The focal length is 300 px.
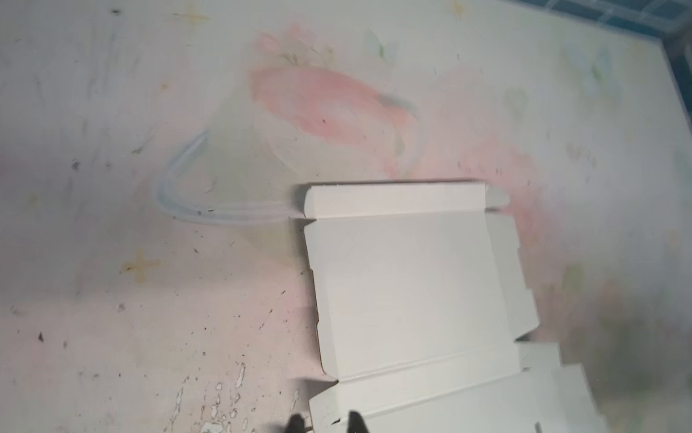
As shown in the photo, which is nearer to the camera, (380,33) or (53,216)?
(53,216)

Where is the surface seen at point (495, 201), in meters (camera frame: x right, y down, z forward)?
(0.168, -0.013, 0.365)

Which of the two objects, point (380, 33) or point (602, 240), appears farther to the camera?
point (602, 240)

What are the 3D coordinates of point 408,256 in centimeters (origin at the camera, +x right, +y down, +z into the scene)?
(5.9, 3.9, 29.9)

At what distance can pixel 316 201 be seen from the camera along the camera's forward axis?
28.1cm

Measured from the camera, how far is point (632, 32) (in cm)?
64.7

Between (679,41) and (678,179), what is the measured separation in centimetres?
30.5

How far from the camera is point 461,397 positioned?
0.899 ft

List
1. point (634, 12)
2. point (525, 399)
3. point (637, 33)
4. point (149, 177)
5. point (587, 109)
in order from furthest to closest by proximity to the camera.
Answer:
point (637, 33) > point (634, 12) > point (587, 109) > point (525, 399) > point (149, 177)

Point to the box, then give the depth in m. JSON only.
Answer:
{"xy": [408, 292], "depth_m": 0.286}

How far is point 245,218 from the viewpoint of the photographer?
0.828 feet

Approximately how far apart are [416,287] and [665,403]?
1.156 ft

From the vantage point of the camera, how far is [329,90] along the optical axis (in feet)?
1.07

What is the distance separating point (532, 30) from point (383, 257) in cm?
42.0

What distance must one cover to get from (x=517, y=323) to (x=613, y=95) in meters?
0.41

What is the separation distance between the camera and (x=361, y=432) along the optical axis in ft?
0.26

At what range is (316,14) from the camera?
0.35 meters

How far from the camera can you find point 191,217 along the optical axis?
0.776 ft
